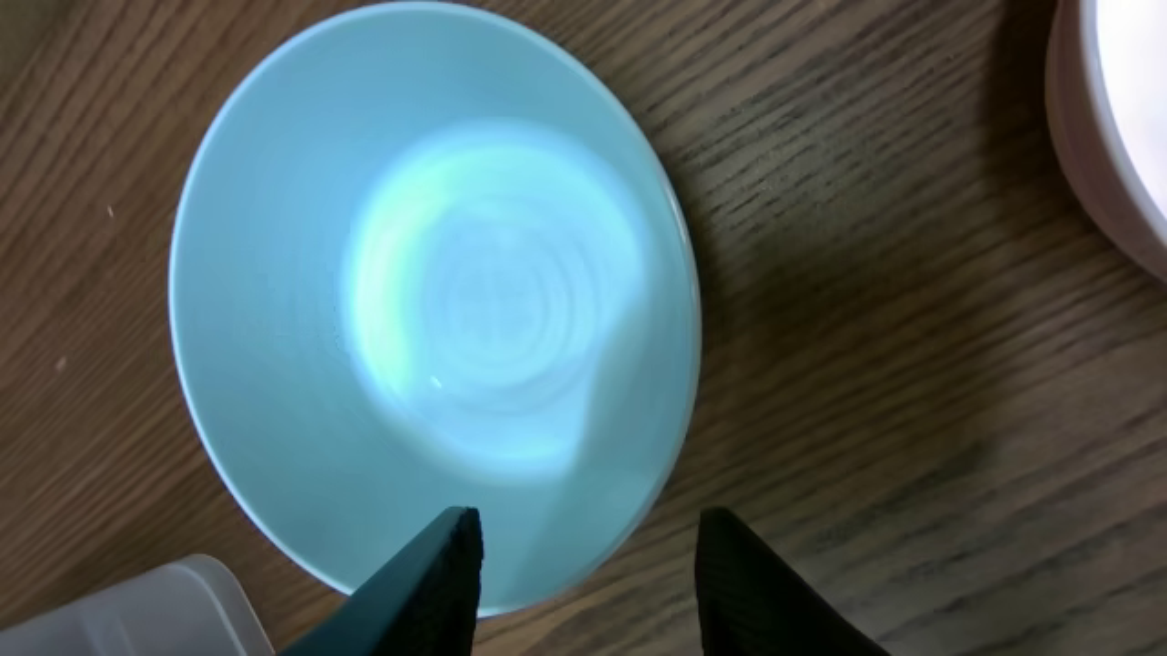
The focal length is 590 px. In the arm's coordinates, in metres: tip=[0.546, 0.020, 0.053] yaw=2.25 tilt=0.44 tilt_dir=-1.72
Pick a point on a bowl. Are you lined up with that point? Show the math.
Bowl: pixel (438, 290)
Where the gripper would land: (611, 494)
Error right in the image: about -0.059 m
Error up in the image: about 0.036 m
Image right, in the arm's axes = (cos(yaw), sin(yaw)) = (cos(2.25), sin(2.25)) = (-0.628, 0.778)
Image up, in the arm's axes = (-sin(yaw), cos(yaw)) = (-0.778, -0.628)
Move = error right * image right + error up * image up = -0.059 * (-0.628, 0.778) + 0.036 * (-0.778, -0.628) = (0.009, -0.069) m
Target = tip + move = (0.546, 0.020) + (0.009, -0.069) = (0.555, -0.049) m
Distance to move = sqrt(0.009^2 + (-0.069)^2) = 0.070 m
Lined up (within 0.02 m)? 0.070 >= 0.02, so no
